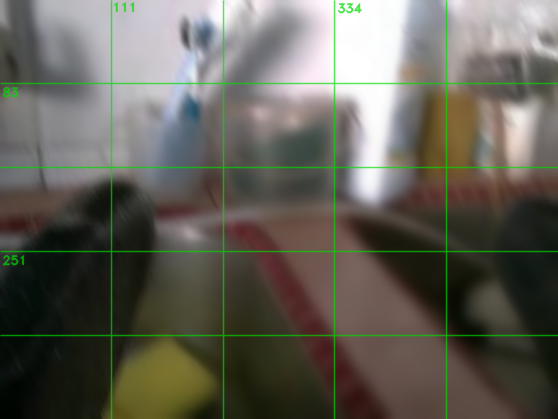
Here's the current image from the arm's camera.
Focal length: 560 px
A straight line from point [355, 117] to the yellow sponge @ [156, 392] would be 29 centimeters long.
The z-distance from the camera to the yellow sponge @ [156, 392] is 46 centimeters.
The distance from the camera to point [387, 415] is 28 centimeters.
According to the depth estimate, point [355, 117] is 49 centimeters from the camera.
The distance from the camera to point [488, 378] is 31 centimeters.
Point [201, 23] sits 42 centimeters from the camera.
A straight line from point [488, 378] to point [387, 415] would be 7 centimeters long.
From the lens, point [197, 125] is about 46 centimeters away.
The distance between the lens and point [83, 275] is 7 centimeters.
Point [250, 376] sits 45 centimeters from the camera.
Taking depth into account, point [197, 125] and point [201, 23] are 8 centimeters apart.
